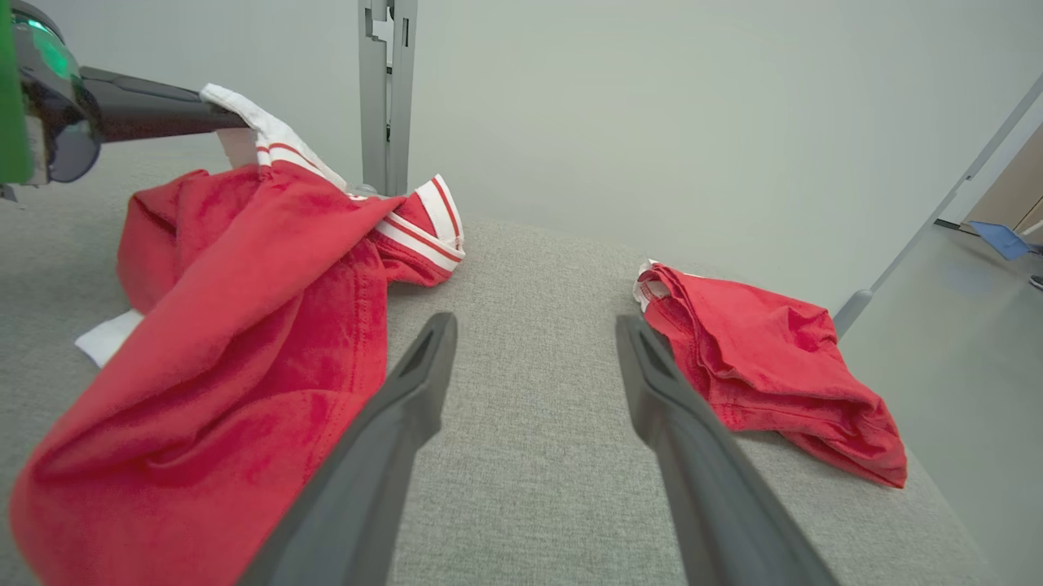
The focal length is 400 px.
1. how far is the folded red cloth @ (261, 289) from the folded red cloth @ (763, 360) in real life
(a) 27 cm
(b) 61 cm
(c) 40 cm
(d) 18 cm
a
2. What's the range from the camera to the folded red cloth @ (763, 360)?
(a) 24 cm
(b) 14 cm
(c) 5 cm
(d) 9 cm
a
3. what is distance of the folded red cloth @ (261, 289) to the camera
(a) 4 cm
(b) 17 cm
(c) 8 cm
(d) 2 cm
b
